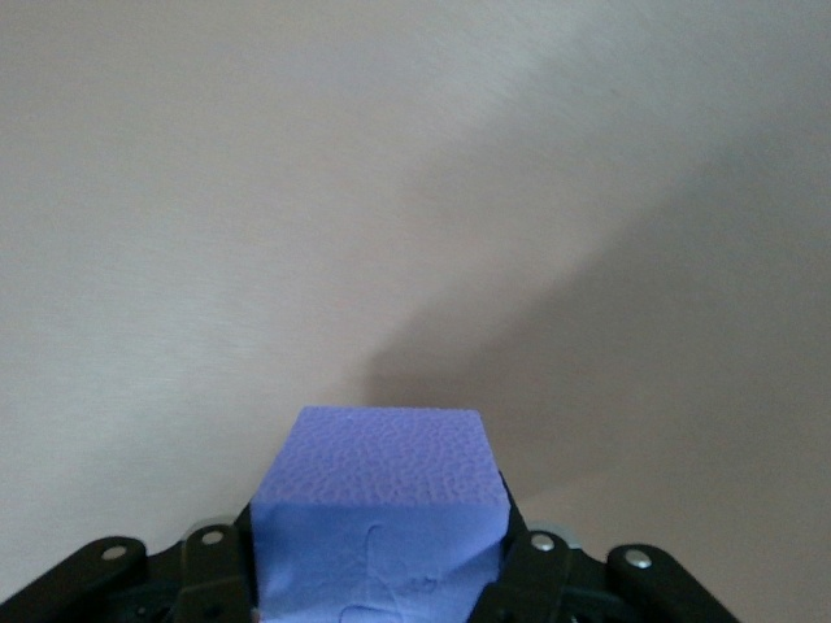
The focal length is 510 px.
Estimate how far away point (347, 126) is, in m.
0.186
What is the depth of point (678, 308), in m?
0.196
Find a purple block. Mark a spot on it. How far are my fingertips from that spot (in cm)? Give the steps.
Where the fingertips would meet: at (388, 507), depth: about 16.4 cm
Purple block: at (379, 505), depth: about 11.2 cm
Forward = object depth - fingertip depth = 11.2 - 16.4 = -5.2 cm
Right of the fingertips: about 0.1 cm
Down from the fingertips: about -2.0 cm
Total distance = sqrt(forward^2 + right^2 + down^2) = sqrt((-5.2)^2 + 0.1^2 + (-2.0)^2) = 5.6 cm
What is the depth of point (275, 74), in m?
0.183
